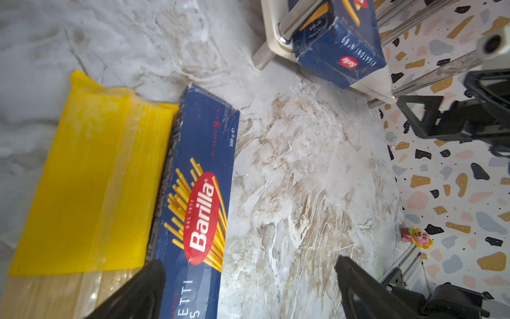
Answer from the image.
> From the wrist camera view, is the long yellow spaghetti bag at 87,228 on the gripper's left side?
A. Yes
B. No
A
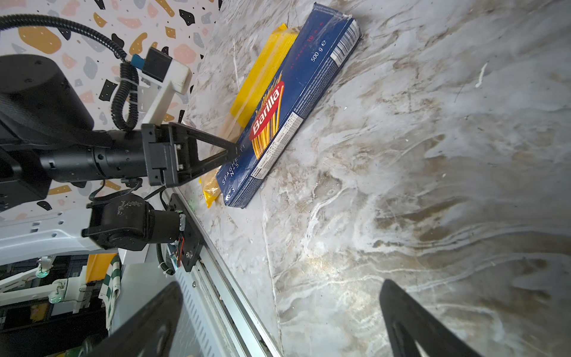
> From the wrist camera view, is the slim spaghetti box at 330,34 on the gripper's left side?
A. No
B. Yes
A
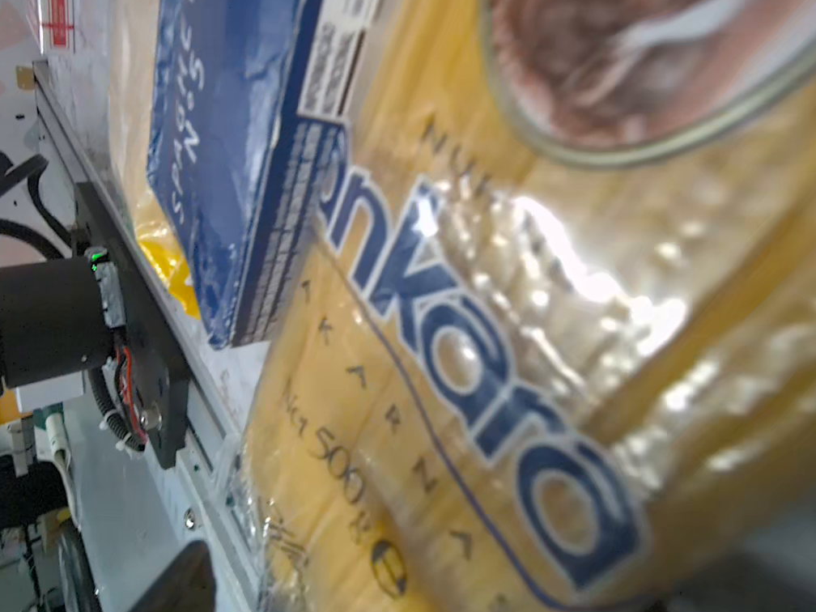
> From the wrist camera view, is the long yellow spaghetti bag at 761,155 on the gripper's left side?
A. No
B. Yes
A
